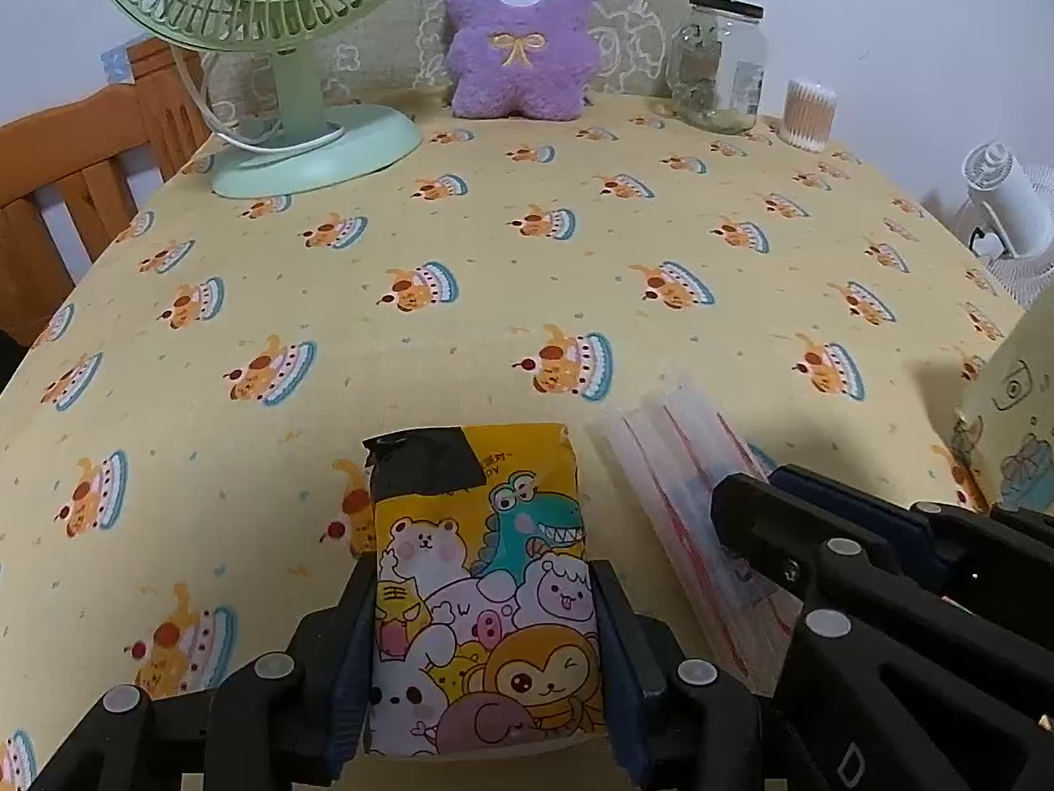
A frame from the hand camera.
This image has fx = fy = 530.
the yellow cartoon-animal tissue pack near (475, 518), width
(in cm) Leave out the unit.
4.2
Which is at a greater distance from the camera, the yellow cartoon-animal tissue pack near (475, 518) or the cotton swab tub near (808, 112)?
cotton swab tub
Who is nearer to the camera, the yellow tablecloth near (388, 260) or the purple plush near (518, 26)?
yellow tablecloth
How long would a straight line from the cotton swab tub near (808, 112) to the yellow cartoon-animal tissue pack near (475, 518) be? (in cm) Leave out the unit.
54.7
